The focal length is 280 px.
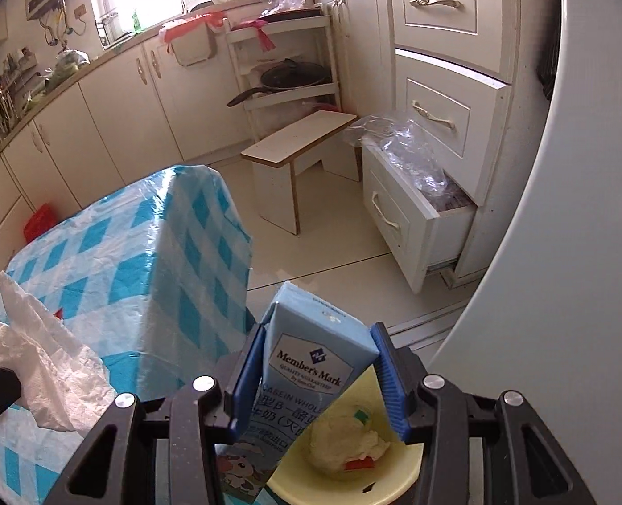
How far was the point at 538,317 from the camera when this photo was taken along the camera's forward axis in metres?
0.161

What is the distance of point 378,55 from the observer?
54.8 centimetres

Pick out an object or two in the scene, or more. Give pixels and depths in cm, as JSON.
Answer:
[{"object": "milk carton", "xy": [314, 357], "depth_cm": 9.5}, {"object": "yellow bin", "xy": [363, 491], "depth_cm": 26.7}]

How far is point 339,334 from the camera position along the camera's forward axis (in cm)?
9.7

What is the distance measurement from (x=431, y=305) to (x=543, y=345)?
19.24 inches

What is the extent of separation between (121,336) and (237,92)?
117.3 cm

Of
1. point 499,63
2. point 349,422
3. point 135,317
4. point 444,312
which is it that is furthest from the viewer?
point 444,312

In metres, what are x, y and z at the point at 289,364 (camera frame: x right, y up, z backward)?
(-0.008, -0.041, -0.095)

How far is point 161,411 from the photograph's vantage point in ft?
0.216

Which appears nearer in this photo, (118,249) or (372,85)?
(118,249)

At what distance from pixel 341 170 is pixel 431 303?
61.2 centimetres

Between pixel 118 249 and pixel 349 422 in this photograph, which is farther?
pixel 349 422

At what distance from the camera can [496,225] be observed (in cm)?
44.4

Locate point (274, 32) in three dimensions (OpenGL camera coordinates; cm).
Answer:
(-12.7, 73.4, -68.8)

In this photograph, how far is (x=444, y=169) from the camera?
46.9 centimetres

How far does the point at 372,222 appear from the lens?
2.765ft

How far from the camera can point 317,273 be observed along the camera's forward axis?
29.37 inches

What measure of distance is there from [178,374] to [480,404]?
24.5 centimetres
